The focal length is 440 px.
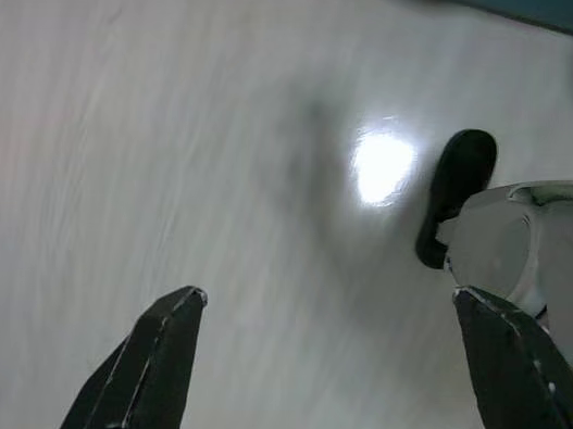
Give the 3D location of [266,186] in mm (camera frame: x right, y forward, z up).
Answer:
(-28, 641, 40)

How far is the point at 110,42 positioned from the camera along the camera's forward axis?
64.5cm

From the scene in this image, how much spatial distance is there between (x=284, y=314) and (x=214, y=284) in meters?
0.12

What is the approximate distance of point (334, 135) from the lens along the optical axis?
0.61 metres

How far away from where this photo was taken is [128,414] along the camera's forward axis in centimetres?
6.8

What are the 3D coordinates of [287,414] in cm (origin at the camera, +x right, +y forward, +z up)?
(0.1, 69.8, -32.1)

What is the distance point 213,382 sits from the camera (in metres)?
0.72

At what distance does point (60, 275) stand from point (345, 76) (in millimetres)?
549

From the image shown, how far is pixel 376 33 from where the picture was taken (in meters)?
0.58

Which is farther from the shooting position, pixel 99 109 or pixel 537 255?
pixel 99 109

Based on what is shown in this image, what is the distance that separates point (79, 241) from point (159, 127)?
0.23 metres

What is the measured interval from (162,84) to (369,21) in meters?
0.30

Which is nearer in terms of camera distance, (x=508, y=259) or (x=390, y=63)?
(x=508, y=259)

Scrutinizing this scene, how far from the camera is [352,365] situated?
66.3cm

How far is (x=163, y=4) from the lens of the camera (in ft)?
2.03

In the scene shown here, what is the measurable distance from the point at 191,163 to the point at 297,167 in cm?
15.5

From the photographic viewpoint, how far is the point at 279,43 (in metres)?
0.60

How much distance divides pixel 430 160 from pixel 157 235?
0.41m

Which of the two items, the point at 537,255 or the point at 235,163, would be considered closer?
the point at 537,255

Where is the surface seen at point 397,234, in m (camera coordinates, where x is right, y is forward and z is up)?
(0.155, 0.618, -0.027)

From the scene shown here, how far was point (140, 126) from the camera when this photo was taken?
0.66 metres
